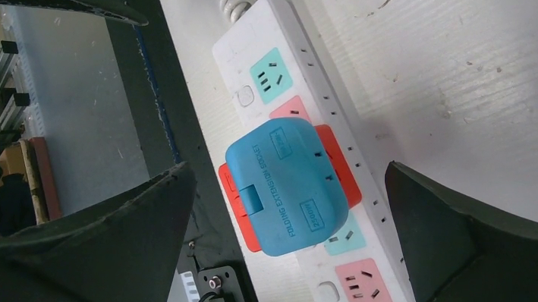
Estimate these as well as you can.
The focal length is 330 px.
Identify whether the white power strip at [268, 31] is left or right of the gripper in the image. left
How far is it, along the gripper's heading, from the fingertips to the white power strip at [268, 31] (centimeters)? Just the number. 13.6
